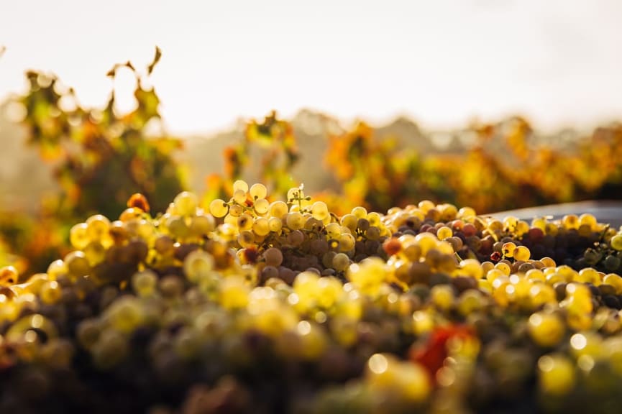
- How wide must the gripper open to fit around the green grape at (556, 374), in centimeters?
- 1.5 cm
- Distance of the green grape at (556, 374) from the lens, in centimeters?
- 31.0 cm
